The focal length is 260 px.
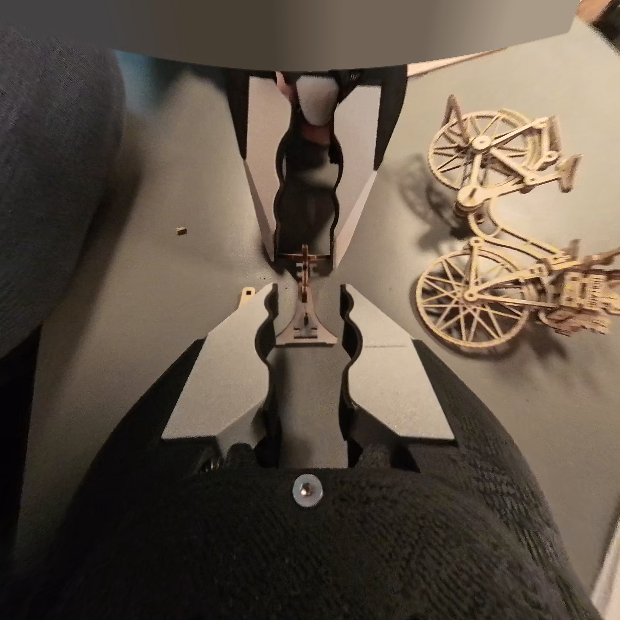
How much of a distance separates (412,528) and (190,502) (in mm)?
40

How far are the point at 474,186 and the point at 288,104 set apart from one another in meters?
0.128

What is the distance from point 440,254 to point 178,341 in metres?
0.195

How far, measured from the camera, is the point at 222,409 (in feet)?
0.229

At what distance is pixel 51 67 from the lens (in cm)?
14.0

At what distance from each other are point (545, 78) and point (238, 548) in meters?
0.443

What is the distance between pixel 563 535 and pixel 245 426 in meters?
0.185

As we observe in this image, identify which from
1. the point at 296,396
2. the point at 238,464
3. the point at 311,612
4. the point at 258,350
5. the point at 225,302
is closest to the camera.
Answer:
the point at 311,612

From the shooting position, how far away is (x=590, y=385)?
6.39 inches

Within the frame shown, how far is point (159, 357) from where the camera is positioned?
0.164 m

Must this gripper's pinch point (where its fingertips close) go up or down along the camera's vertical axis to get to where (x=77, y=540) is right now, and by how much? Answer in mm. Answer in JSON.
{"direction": "down", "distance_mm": 55}

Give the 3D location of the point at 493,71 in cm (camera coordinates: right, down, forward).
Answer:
(19.4, -25.1, 27.4)

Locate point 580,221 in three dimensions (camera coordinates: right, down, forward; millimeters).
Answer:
(215, -71, 207)

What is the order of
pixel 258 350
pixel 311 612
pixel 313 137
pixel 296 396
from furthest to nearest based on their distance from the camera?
pixel 313 137 → pixel 296 396 → pixel 258 350 → pixel 311 612

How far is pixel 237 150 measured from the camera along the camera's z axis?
0.748ft

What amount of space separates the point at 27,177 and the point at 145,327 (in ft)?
0.316

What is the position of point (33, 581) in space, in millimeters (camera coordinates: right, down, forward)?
(-132, 129, 124)

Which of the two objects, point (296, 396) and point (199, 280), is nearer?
point (296, 396)

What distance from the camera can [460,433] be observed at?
0.210ft

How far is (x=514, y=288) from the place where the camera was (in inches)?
7.12

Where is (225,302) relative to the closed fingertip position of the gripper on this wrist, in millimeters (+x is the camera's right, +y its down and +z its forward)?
(-57, 8, 25)

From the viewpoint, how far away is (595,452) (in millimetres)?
149

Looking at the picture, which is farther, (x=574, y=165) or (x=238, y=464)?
(x=574, y=165)

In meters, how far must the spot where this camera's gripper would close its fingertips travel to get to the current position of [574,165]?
0.189

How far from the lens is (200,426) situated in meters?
0.066

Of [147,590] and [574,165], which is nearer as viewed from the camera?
[147,590]

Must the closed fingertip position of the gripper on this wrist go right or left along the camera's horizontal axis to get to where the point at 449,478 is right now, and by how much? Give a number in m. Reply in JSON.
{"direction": "right", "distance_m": 0.030}
